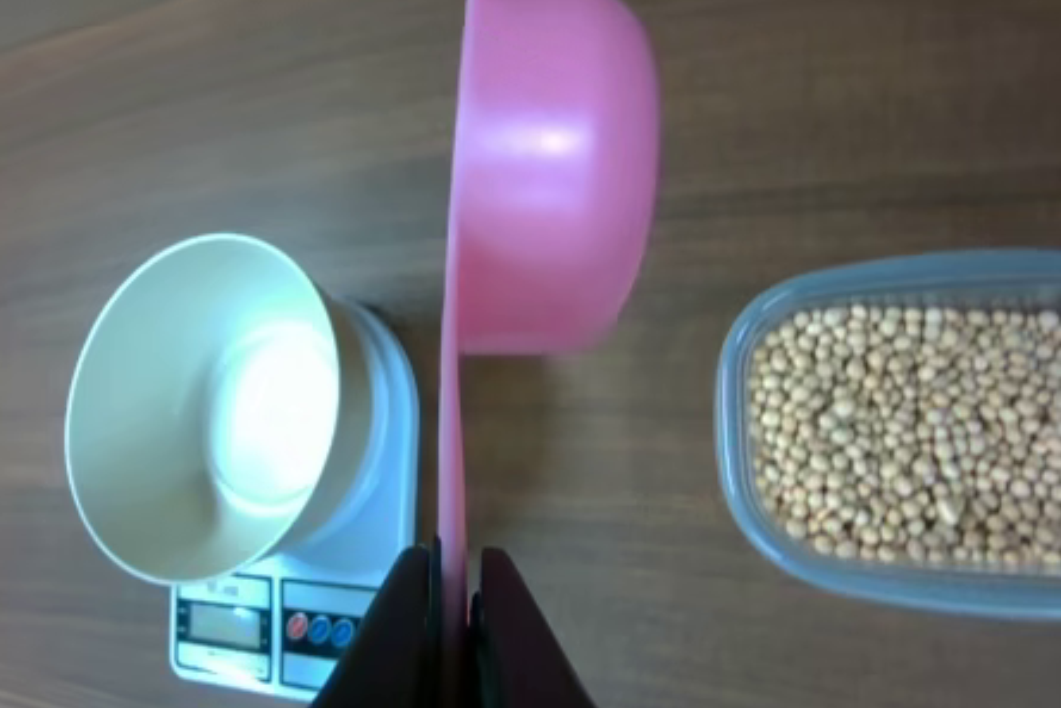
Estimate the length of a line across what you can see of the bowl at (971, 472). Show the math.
Actual size ≈ 12.3 cm
Edge pixels: (971, 251), (971, 613)
Size in the image = 613 - 251 = 362 px
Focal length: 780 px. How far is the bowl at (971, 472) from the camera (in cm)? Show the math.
Distance = focal length * actual size / size in the image = 780 * 12.3 / 362 = 26.5 cm
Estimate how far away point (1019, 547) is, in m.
0.27
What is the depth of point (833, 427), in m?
0.29
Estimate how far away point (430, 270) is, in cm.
45.1
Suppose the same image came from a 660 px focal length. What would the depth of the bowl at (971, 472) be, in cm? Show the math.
Distance = focal length * actual size / size in the image = 660 * 12.3 / 362 = 22.4 cm
